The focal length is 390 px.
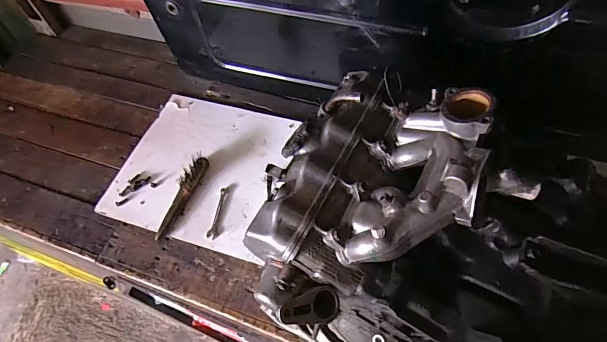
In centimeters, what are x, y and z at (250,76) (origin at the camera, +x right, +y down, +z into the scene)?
(-13.8, -24.7, 101.1)

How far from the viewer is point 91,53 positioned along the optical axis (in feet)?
3.751

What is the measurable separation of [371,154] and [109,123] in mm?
759

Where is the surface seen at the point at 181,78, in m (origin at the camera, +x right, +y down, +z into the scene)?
(-0.329, -0.248, 1.035)

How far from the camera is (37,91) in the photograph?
42.15 inches

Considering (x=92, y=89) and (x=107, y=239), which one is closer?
(x=107, y=239)

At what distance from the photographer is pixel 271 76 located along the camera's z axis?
3.214 ft

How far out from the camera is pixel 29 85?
1.084m

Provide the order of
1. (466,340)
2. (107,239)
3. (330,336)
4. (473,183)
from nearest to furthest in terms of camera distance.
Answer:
(473,183) → (466,340) → (330,336) → (107,239)

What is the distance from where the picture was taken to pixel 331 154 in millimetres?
515

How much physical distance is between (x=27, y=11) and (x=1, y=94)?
0.891 ft

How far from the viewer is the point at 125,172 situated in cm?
89.3

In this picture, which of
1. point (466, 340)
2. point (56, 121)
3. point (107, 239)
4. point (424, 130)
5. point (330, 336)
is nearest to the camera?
point (466, 340)

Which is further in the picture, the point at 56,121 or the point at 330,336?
the point at 56,121

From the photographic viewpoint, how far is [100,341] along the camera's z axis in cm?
132.8

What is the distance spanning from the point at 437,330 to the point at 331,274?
0.143 m

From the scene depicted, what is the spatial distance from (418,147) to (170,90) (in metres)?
0.752

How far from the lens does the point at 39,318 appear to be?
4.485ft

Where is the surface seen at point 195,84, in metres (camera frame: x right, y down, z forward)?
(-0.287, -0.231, 1.024)

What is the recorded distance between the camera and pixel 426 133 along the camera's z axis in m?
0.502

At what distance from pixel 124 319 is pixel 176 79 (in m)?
0.886

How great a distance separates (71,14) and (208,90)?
1.778ft
